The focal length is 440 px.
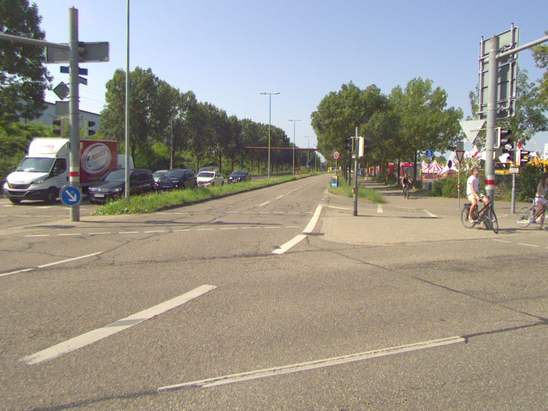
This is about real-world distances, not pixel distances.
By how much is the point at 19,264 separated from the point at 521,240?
11.1 meters

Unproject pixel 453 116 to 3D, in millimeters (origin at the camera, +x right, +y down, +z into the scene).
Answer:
(15033, -7166, 37333)

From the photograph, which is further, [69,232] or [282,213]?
[282,213]

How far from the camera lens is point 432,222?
15329mm

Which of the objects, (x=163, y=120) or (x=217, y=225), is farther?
(x=163, y=120)

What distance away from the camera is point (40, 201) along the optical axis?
19.1 metres

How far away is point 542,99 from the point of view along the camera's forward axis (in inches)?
1045

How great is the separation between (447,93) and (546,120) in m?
12.4

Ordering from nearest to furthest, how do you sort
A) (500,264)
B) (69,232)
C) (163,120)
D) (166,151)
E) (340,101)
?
(500,264)
(69,232)
(340,101)
(163,120)
(166,151)

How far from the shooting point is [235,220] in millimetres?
14208

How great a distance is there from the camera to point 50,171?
18693mm

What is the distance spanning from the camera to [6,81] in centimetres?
2596

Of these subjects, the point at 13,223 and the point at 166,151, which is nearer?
the point at 13,223

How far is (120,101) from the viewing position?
141 ft

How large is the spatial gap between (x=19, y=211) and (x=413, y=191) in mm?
29487

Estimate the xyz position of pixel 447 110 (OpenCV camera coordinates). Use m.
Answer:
(14.09, -7.47, 36.32)

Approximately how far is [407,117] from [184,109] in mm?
33232

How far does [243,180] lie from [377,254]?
27786 millimetres

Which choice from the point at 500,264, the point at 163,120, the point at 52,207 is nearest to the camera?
the point at 500,264

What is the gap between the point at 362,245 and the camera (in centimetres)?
997

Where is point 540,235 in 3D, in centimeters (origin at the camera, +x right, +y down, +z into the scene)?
(723, 78, 1241)

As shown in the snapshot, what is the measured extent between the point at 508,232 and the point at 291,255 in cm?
775

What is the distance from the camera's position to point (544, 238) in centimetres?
1186
